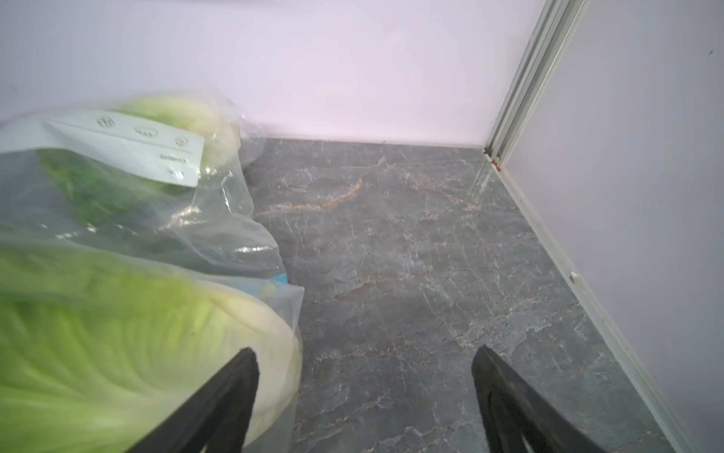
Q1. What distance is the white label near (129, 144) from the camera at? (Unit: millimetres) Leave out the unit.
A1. 213

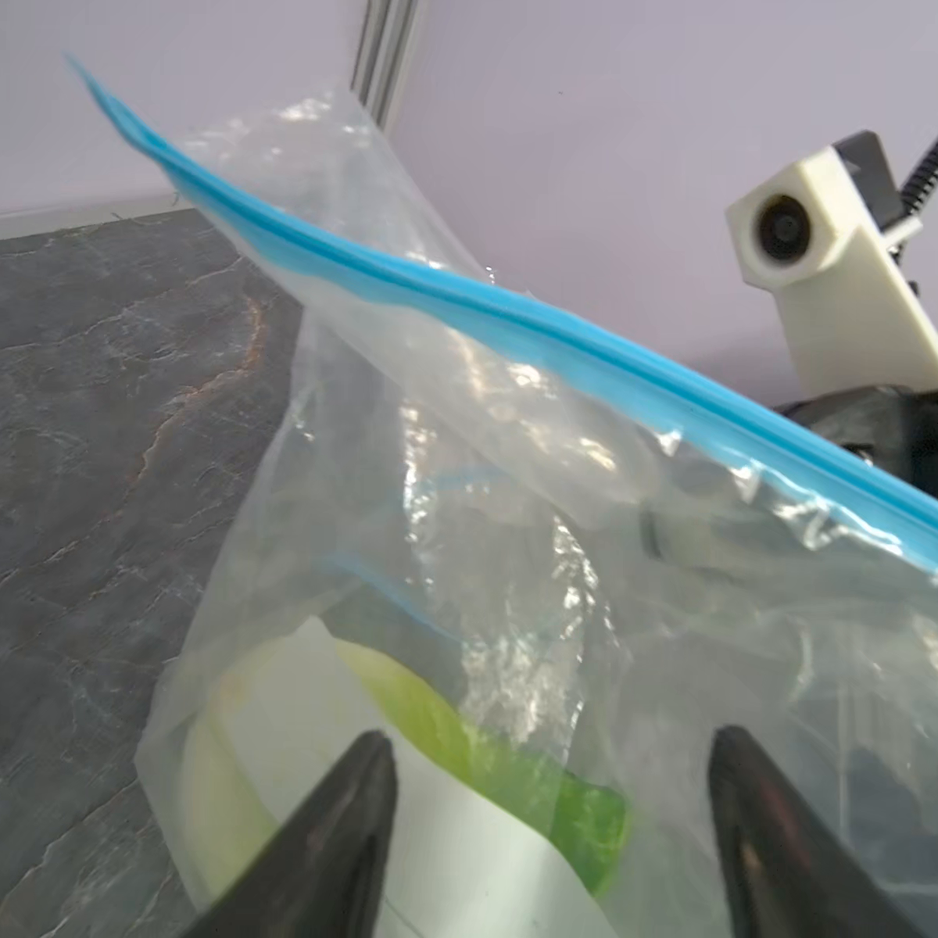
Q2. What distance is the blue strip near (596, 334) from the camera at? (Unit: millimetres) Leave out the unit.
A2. 94

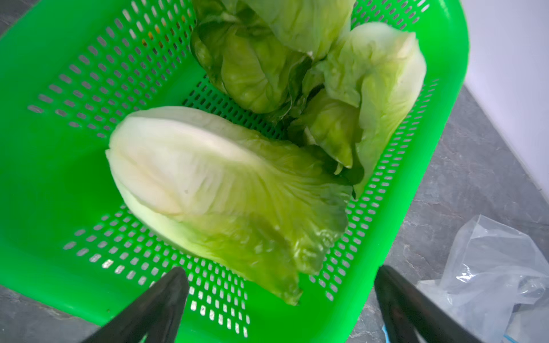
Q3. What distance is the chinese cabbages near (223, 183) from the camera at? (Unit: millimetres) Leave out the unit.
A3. 129

